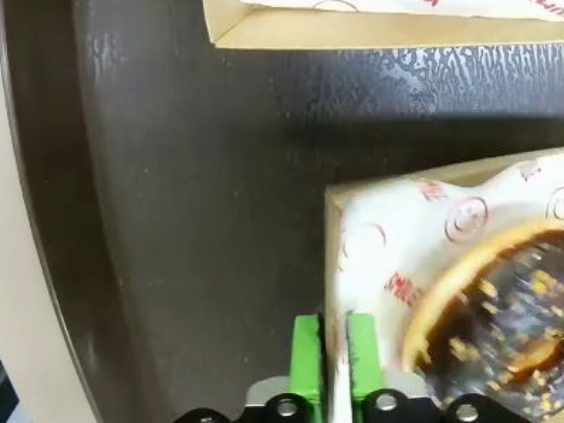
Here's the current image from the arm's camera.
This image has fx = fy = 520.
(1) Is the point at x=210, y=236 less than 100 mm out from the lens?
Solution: no
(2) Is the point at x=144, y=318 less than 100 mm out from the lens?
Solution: no
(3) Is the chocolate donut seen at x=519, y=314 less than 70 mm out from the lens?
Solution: no
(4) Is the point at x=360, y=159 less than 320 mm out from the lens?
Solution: yes
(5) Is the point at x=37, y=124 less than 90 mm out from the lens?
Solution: no
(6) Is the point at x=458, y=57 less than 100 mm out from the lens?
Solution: no
